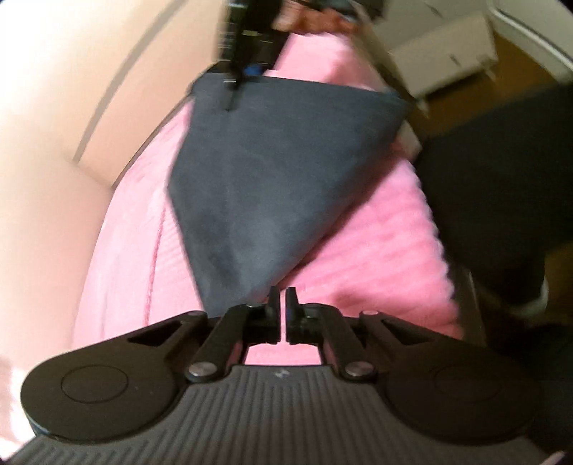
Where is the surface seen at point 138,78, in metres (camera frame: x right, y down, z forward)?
(-0.637, -0.679, 0.853)

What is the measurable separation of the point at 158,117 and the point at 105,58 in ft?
1.334

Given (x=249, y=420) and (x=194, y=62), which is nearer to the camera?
(x=249, y=420)

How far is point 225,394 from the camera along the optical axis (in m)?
0.057

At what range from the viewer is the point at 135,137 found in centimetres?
110.4

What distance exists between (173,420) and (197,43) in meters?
1.115

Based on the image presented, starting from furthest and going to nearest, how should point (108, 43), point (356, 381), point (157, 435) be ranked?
point (108, 43), point (356, 381), point (157, 435)

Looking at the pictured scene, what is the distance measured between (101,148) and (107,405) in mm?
1535

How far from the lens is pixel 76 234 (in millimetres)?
1064

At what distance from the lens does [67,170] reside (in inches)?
43.12

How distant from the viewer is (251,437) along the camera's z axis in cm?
4.4

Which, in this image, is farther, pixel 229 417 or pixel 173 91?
pixel 173 91

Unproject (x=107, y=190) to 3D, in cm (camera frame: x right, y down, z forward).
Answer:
(-107.8, -28.6, 131.4)

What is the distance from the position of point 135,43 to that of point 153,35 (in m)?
0.088

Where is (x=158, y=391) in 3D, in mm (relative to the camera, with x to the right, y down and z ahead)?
(-33, 39, 53)

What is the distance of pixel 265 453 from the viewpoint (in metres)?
0.040

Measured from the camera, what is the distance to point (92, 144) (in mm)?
1086

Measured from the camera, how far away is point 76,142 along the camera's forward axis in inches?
41.48

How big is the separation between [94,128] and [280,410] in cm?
150.4

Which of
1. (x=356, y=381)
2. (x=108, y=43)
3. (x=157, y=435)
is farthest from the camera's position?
(x=108, y=43)

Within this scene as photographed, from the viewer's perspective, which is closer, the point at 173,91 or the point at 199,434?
the point at 199,434

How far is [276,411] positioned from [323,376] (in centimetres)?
1.8

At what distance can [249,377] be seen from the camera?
0.211ft
